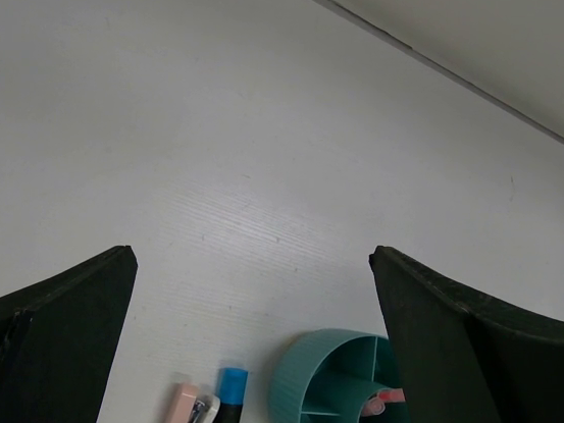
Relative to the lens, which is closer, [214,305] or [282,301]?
[214,305]

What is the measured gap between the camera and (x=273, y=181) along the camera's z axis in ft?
1.56

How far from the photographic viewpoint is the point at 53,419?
0.305ft

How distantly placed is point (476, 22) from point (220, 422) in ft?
1.98

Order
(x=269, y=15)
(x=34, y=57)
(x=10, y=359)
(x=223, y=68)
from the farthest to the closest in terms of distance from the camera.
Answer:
1. (x=269, y=15)
2. (x=223, y=68)
3. (x=34, y=57)
4. (x=10, y=359)

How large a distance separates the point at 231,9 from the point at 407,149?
0.30 meters

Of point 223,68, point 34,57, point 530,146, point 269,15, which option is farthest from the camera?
point 530,146

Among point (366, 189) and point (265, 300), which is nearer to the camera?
point (265, 300)

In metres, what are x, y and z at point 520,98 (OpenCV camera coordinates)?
(0.406, -0.193, 0.686)

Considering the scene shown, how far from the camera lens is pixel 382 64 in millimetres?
581

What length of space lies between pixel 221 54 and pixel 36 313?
0.44 metres

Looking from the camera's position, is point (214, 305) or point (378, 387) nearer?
point (378, 387)

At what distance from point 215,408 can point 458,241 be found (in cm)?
40.8

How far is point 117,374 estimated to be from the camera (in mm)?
371

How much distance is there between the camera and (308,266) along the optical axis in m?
0.48

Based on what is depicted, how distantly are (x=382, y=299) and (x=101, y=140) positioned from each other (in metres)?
0.35

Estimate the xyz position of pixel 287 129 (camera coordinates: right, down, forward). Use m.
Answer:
(0.006, -0.101, 0.494)

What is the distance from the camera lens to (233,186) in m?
0.45

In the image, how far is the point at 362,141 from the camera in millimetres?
541

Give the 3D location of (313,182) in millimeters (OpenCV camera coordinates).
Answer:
(39, -35, 498)

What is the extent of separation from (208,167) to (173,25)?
0.17m

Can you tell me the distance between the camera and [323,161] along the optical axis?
509 mm

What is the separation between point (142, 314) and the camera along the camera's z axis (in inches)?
15.31
